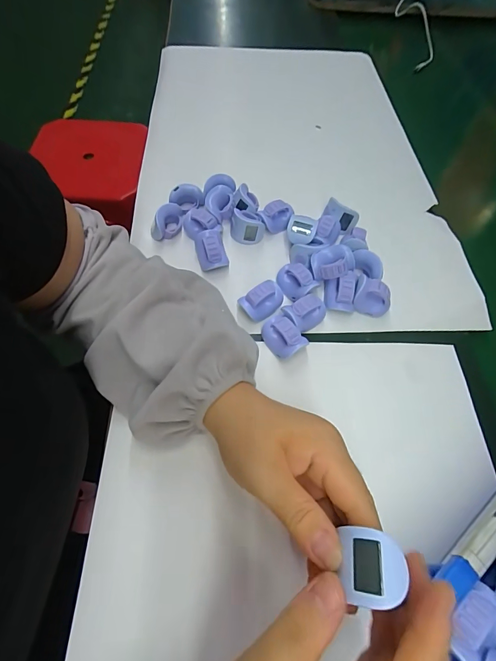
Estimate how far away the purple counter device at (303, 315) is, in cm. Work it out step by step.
Opposite edges: (291, 321), (323, 302)
True size ≈ 3.5 cm
Size in pixels = √((323 - 291)² + (321 - 302)²) = 37 px
Focal length ≈ 350 px
Distance = focal length × true size / size in pixels = 350 × 3.5 / 37 = 33.1 cm
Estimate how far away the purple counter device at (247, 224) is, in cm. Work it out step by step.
Opposite edges: (247, 211), (247, 244)
True size ≈ 3.7 cm
Size in pixels = 244 - 211 = 33 px
Distance = focal length × true size / size in pixels = 350 × 3.7 / 33 = 39.2 cm
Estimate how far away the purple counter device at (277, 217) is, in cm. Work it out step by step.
Opposite edges: (263, 223), (292, 208)
True size ≈ 3.6 cm
Size in pixels = √((292 - 263)² + (223 - 208)²) = 33 px
Distance = focal length × true size / size in pixels = 350 × 3.6 / 33 = 38.2 cm
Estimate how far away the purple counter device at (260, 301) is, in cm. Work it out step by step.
Opposite edges: (245, 314), (280, 288)
True size ≈ 4.2 cm
Size in pixels = √((280 - 245)² + (314 - 288)²) = 44 px
Distance = focal length × true size / size in pixels = 350 × 4.2 / 44 = 33.4 cm
